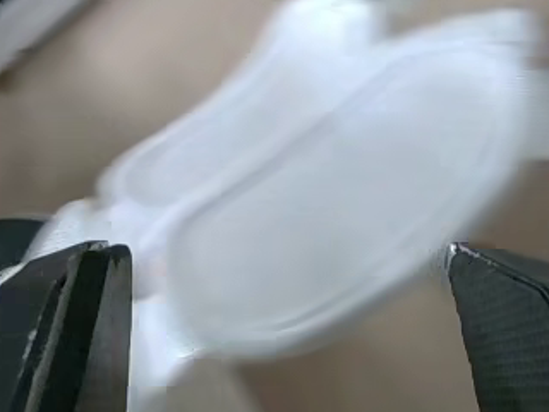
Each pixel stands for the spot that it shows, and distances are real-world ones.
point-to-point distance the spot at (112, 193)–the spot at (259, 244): 5.9 cm.
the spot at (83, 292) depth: 7.5 cm.
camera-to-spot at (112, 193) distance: 16.7 cm.
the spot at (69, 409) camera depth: 6.2 cm.
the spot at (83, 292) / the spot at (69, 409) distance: 1.7 cm.
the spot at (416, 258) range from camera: 10.2 cm.
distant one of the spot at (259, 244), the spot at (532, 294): The spot at (259, 244).
